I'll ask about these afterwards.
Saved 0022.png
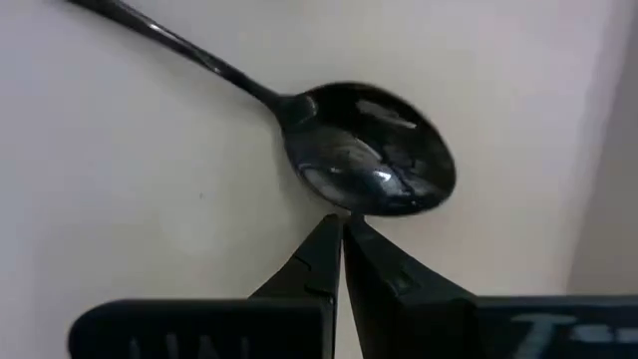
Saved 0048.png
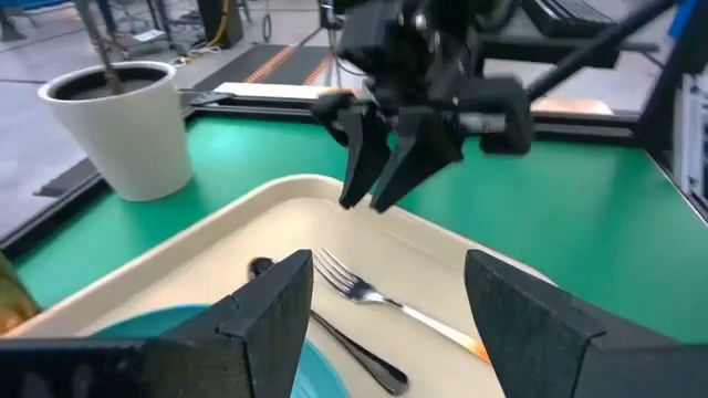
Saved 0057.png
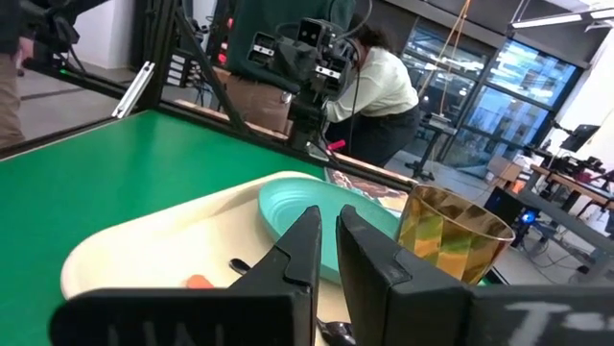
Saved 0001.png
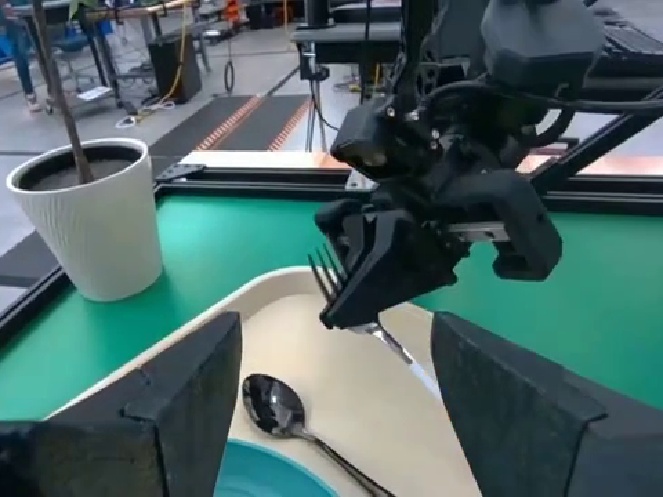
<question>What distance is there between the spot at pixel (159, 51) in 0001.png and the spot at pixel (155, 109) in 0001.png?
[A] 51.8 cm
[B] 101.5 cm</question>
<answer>A</answer>
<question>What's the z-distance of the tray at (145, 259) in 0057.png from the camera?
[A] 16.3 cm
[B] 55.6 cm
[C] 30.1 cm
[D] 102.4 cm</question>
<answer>C</answer>
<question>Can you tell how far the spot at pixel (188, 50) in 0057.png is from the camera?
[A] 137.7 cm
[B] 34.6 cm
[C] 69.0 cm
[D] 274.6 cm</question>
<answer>C</answer>
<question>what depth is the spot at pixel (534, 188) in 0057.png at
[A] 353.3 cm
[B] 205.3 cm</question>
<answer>A</answer>
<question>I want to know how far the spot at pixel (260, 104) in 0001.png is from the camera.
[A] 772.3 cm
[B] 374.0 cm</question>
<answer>B</answer>
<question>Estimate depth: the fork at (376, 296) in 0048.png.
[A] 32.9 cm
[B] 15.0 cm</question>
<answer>A</answer>
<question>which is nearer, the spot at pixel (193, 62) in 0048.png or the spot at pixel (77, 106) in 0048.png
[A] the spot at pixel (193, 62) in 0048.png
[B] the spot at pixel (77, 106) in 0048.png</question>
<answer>B</answer>
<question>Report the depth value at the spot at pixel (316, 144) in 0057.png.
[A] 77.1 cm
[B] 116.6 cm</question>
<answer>A</answer>
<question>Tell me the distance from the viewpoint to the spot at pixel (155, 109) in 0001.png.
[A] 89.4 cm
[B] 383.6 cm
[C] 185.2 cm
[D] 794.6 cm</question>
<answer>B</answer>
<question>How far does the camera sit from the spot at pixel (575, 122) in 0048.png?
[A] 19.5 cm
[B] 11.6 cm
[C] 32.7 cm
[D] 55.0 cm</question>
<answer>D</answer>
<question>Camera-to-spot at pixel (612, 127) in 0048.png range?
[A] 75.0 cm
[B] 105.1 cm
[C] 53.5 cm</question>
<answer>C</answer>
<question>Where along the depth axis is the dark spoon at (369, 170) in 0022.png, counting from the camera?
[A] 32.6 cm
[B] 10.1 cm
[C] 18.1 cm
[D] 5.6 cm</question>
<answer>B</answer>
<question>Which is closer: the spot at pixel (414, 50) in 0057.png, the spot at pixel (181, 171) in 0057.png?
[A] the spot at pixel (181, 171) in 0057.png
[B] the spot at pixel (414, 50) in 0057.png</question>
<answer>A</answer>
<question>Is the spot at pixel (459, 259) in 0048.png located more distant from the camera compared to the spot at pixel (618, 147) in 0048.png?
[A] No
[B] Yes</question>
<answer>A</answer>
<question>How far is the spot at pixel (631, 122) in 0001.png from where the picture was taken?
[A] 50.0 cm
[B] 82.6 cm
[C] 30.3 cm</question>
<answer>A</answer>
